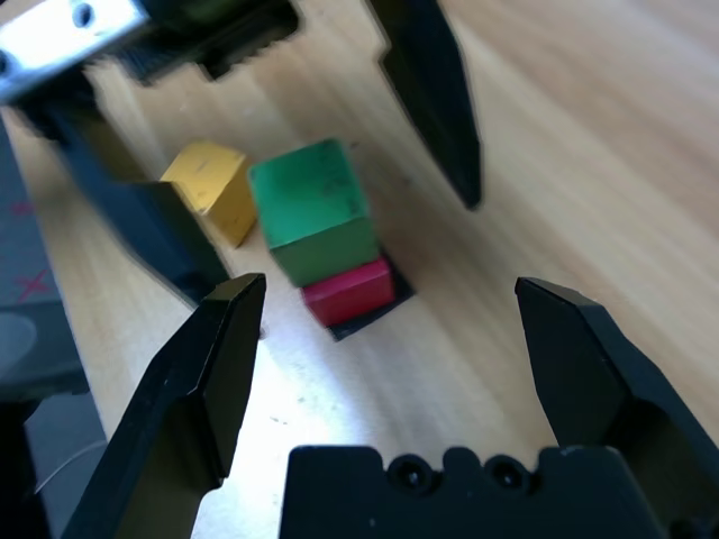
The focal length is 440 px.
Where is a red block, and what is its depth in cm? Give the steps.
Location: (349, 290)
Endpoints: (310, 310), (392, 277)
Apparent span = √((392 − 310)² + (310 − 277)²) = 88 px
True span ≈ 4.0 cm
Distance = focal length × true span ÷ apparent span = 440 × 4.0 ÷ 88 = 20.0 cm
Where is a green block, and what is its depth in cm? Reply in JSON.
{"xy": [311, 217], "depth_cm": 16.7}
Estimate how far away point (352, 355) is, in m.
0.224
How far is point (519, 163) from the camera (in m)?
0.255
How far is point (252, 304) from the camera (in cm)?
11.6
